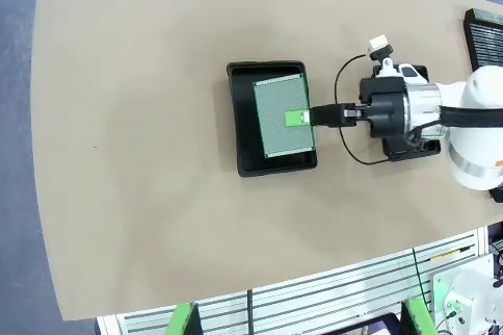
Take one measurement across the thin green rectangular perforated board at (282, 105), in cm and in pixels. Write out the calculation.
Actual size: about 11.8 cm
Endpoints: (278, 78), (290, 153)
Apparent size = sqrt((290 - 278)^2 + (153 - 78)^2) = 76 px
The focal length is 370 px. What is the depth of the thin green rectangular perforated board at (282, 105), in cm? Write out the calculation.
Distance = focal length * actual size / apparent size = 370 * 11.8 / 76 = 57.4 cm
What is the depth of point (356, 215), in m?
0.707
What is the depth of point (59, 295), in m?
0.515
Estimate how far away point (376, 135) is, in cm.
54.2
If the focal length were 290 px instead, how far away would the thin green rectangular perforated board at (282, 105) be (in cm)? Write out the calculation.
Distance = focal length * actual size / apparent size = 290 * 11.8 / 76 = 45.0 cm
